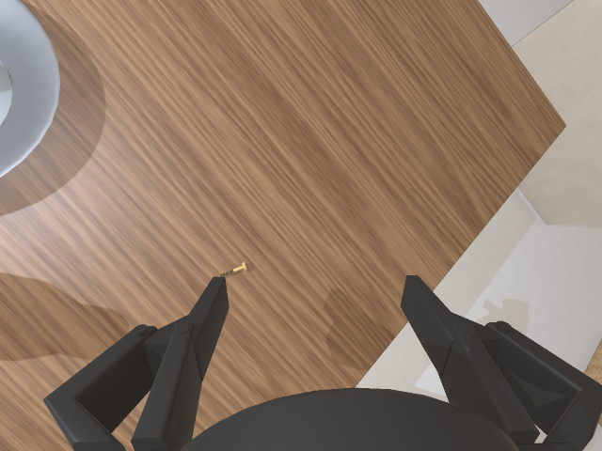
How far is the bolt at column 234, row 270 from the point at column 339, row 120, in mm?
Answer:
175 millimetres
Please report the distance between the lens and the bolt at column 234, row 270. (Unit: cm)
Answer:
20.6 centimetres
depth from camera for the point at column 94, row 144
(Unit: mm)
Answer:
194 millimetres
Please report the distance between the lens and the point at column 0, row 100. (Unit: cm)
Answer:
17.9 centimetres
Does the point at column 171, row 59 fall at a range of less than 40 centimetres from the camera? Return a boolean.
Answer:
true
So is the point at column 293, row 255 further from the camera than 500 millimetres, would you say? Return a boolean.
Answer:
false
